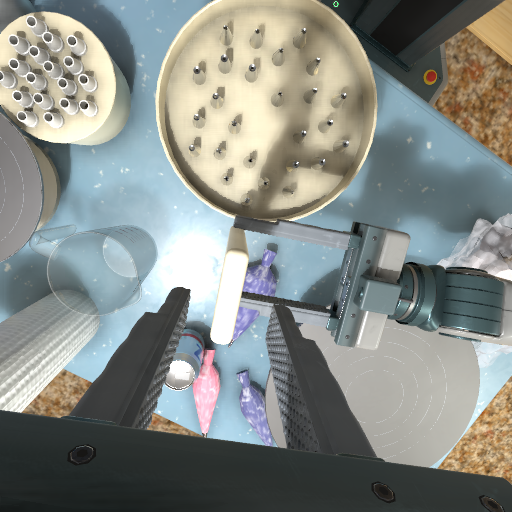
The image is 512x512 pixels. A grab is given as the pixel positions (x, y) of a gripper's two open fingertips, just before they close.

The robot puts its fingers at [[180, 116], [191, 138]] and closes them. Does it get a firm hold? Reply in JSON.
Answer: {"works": false, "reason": "misses"}

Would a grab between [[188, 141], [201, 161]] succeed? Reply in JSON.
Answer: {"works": true}

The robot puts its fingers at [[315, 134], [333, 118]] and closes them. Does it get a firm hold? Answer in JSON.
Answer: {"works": true}

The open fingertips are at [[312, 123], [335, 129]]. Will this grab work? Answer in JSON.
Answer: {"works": true}

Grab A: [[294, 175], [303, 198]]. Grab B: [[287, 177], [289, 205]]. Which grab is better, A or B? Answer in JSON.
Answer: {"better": "B", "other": "slips"}

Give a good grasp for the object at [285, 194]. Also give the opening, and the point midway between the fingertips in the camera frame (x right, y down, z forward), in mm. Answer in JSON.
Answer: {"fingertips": [[276, 192], [297, 192]], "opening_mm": 32, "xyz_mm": [46, -96, 503]}

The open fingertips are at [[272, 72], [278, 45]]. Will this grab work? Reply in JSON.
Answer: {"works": true}

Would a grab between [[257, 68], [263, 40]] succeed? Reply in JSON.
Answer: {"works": false, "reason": "misses"}

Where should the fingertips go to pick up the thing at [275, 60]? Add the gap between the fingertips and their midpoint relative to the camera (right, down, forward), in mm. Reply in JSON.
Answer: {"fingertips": [[274, 71], [281, 48]], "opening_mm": 32, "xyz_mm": [31, -273, 466]}

